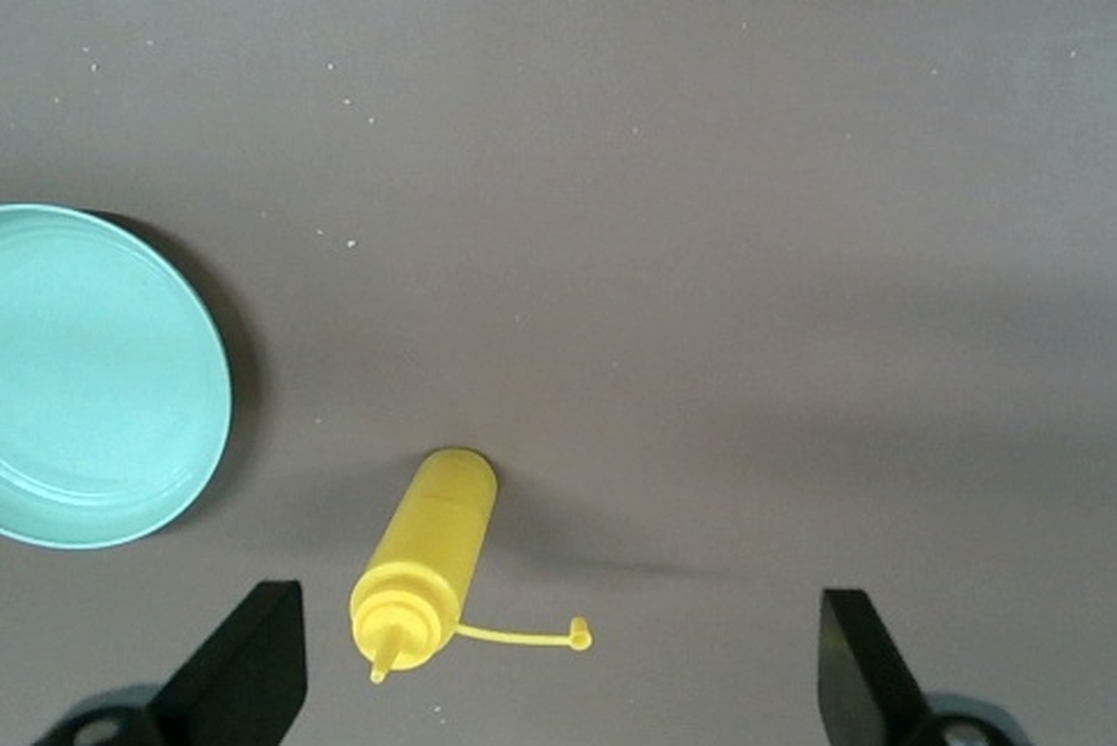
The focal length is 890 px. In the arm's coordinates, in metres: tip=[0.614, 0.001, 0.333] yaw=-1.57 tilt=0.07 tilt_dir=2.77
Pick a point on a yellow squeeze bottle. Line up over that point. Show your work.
Yellow squeeze bottle: pixel (427, 561)
Where the gripper would land: (618, 282)
Gap right in the image ≈ -0.084 m
Gap up in the image ≈ -0.105 m
Image right, in the arm's axes = (cos(yaw), sin(yaw)) = (cos(-1.57), sin(-1.57)) = (0.001, -1.000)
Image up, in the arm's axes = (-sin(yaw), cos(yaw)) = (1.000, 0.001)
Move = gap right * image right + gap up * image up = -0.084 * (0.001, -1.000) + (-0.105) * (1.000, 0.001) = (-0.105, 0.084) m
New position = tip + move = (0.614, 0.001) + (-0.105, 0.084) = (0.509, 0.085) m
Length of the move = sqrt((-0.105)^2 + 0.084^2) = 0.134 m
Lined up already (within 0.02 m)? 0.134 >= 0.02, so no
